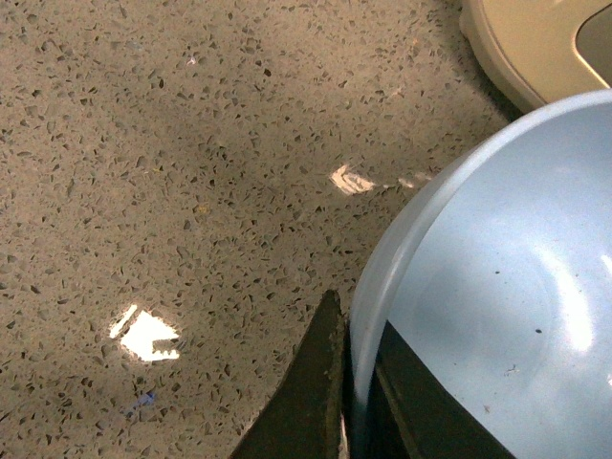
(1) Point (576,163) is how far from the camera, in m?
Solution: 0.108 meters.
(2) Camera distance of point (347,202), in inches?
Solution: 5.3 inches.
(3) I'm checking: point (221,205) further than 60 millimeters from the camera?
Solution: Yes.
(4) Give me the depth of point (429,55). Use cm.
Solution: 14.8 centimeters.
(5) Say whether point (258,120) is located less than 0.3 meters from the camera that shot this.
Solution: Yes.
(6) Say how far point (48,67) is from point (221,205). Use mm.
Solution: 67 millimeters.
